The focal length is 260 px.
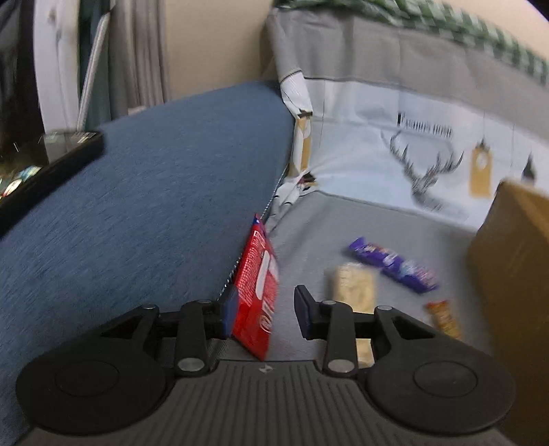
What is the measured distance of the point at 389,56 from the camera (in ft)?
1.31

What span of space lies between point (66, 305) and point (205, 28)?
861 millimetres

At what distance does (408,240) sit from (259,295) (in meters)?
0.24

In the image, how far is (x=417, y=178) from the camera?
1.492ft

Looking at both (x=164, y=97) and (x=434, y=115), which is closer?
(x=434, y=115)

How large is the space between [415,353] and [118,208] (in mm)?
142

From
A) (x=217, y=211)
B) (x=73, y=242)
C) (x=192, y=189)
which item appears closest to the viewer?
(x=73, y=242)

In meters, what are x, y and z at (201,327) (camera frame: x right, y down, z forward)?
(-0.022, 0.033, 0.079)

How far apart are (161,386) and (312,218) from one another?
0.33 metres

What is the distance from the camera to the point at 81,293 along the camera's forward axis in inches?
3.29

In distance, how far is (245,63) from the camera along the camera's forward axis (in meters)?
0.66

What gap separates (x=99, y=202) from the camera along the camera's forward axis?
112 millimetres

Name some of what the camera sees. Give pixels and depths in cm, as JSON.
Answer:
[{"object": "beige cracker pack", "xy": [353, 285], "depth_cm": 23.1}, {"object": "purple bar", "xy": [395, 264], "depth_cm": 26.2}, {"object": "red snack packet", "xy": [261, 274], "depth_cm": 24.0}, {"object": "small orange packet", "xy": [443, 317], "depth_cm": 21.1}]

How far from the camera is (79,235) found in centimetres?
9.5

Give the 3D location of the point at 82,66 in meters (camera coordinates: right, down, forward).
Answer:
(-0.498, -0.437, 0.440)

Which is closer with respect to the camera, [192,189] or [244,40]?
[192,189]

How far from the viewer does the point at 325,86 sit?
1.508 ft

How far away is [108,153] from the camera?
0.14 metres
